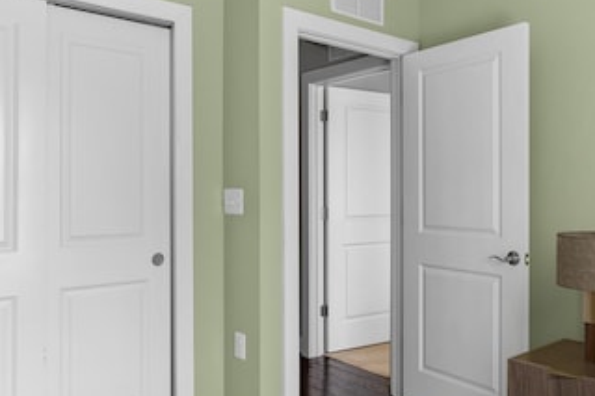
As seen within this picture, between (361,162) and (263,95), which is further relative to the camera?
(361,162)

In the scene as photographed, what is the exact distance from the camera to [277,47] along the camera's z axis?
293 centimetres

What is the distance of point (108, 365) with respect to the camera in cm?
283

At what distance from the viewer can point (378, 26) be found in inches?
132

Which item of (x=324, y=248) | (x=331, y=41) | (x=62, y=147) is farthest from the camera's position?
(x=324, y=248)

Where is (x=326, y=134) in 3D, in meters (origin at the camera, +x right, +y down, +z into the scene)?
(0.23, -0.48, 4.52)

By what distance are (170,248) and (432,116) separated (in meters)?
1.55

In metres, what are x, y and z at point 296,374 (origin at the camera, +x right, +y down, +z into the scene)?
(0.00, 0.89, 3.03)

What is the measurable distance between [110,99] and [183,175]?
1.58 ft

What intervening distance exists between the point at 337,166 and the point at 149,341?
2123 millimetres

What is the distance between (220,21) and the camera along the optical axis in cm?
311

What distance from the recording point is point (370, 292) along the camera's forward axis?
4.80m

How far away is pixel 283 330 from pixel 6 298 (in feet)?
4.01

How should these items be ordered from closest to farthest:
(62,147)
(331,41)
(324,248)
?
(62,147) → (331,41) → (324,248)

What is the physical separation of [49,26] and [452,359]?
253cm

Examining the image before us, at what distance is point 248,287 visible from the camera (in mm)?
2963

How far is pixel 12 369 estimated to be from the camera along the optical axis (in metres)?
2.55

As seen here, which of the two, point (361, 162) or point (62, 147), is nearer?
point (62, 147)

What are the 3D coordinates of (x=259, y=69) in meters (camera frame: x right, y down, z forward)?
(-0.17, -0.61, 2.87)

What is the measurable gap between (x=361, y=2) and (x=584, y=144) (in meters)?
1.40

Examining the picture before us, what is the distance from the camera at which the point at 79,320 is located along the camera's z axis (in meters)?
2.75

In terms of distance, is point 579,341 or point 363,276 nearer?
point 579,341

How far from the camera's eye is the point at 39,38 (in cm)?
258
